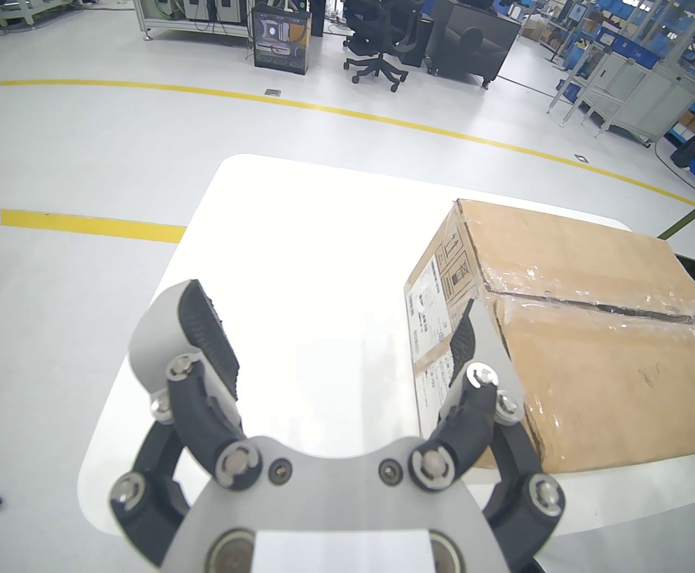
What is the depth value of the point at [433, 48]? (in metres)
It's about 2.83 m away.
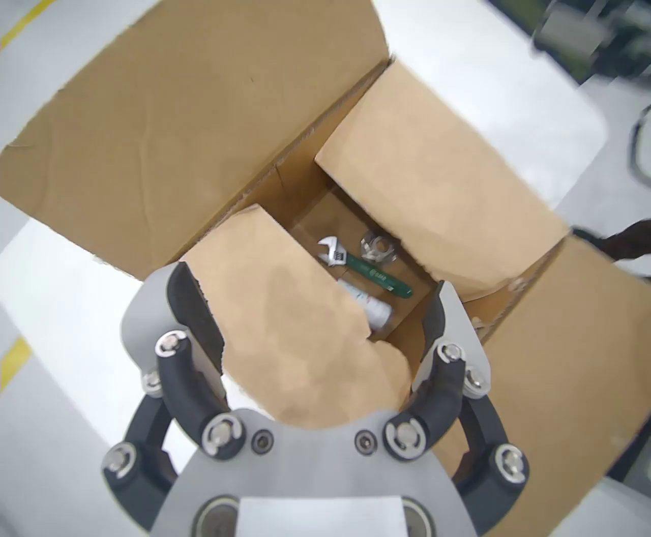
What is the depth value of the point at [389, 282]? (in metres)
It's about 0.33 m away.
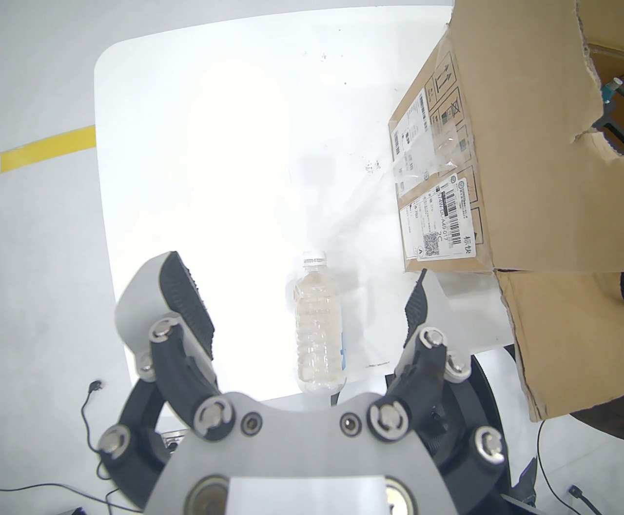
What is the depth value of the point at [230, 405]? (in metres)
It's about 0.06 m away.
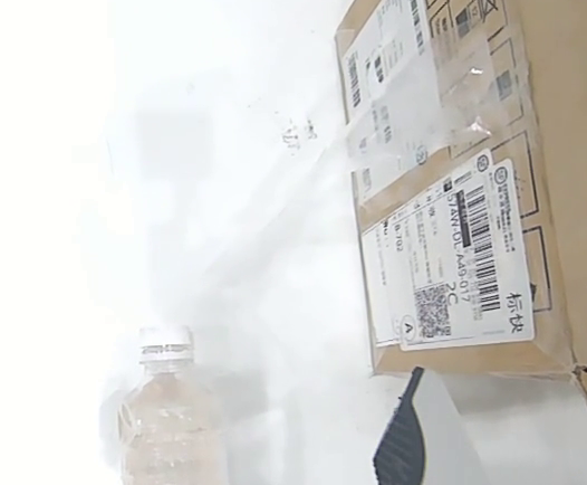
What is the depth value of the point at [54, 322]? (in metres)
It's about 0.31 m away.
